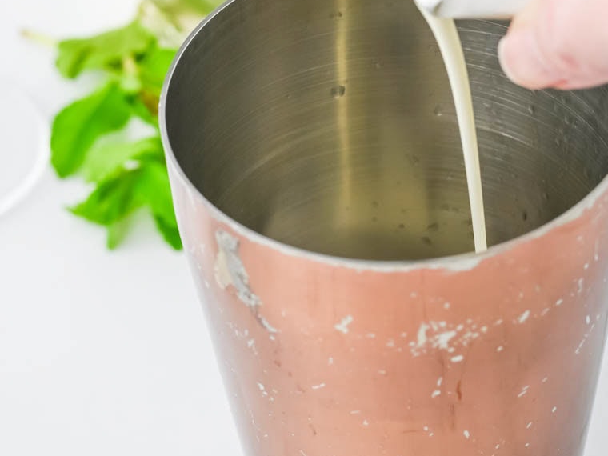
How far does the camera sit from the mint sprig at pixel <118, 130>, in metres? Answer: Approximately 0.726 m.
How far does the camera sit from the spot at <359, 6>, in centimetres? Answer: Approximately 57.7 cm.
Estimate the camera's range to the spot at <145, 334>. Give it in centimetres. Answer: Approximately 67.0 cm.
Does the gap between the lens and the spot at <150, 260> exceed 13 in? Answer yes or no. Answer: Yes.
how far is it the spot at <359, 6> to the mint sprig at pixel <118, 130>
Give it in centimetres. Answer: Approximately 17.0 cm.
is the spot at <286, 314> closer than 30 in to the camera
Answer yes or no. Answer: Yes.
